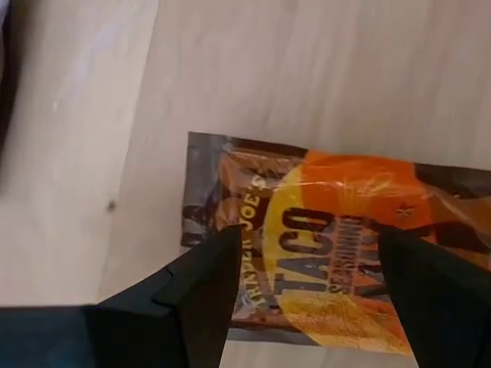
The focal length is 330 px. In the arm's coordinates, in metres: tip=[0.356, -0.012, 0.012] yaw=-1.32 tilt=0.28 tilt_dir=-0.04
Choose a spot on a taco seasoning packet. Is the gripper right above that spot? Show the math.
Taco seasoning packet: at (358, 250)
Spot straight below the gripper: (305, 240)
Gap right in the picture ≈ 0.019 m
Gap up in the picture ≈ -0.004 m
Picture right, in the arm's axes = (cos(yaw), sin(yaw)) = (cos(-1.32), sin(-1.32)) = (0.248, -0.969)
Picture up, in the arm's axes = (-sin(yaw), cos(yaw)) = (0.969, 0.248)
Move = gap right × picture right + gap up × picture up = 0.019 × (0.248, -0.969) + (-0.004) × (0.969, 0.248) = (0.001, -0.019) m
New position = tip + move = (0.356, -0.012) + (0.001, -0.019) = (0.357, -0.031) m
Length of the move = √(0.001² + (-0.019)²) = 0.019 m
Lined up (within 0.02 m)? 0.019 < 0.02, so yes
